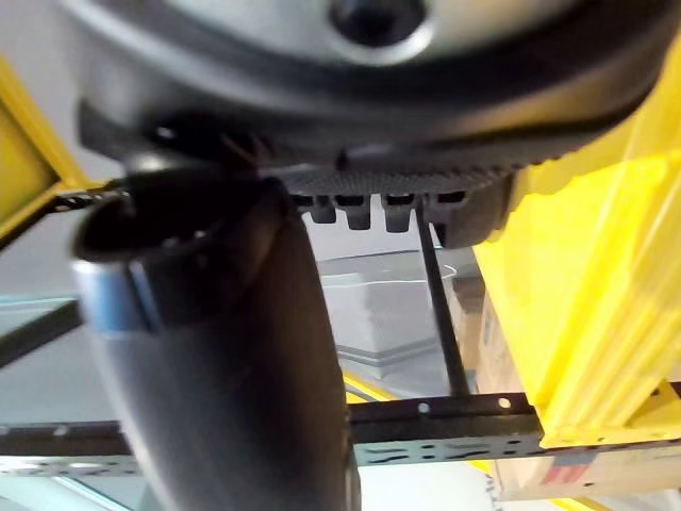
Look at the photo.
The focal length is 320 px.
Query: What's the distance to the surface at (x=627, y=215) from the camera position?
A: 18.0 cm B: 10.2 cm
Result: B
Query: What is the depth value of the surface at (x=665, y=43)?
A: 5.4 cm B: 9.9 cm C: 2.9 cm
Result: A
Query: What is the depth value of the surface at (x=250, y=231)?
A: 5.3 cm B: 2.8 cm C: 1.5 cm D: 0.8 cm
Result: A
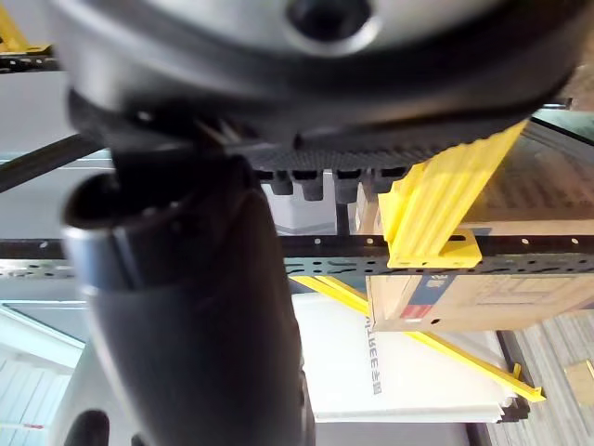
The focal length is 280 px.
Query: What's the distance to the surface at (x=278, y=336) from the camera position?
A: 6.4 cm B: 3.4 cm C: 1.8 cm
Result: A
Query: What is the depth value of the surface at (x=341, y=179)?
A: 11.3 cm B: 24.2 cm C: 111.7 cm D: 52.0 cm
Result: A
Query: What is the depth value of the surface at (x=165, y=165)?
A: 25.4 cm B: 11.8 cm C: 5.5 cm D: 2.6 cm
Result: C
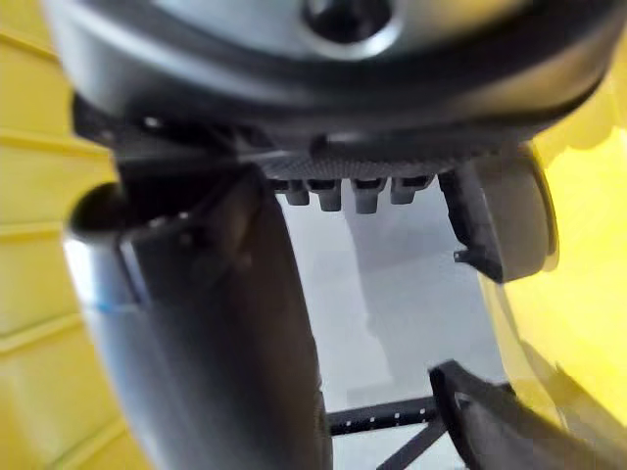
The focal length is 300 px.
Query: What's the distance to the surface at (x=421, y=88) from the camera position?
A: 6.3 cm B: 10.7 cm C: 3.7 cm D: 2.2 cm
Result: A
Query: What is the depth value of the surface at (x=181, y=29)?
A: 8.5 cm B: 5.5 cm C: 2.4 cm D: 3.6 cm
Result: B
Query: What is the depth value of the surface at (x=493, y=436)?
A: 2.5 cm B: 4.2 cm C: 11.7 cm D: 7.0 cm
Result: C
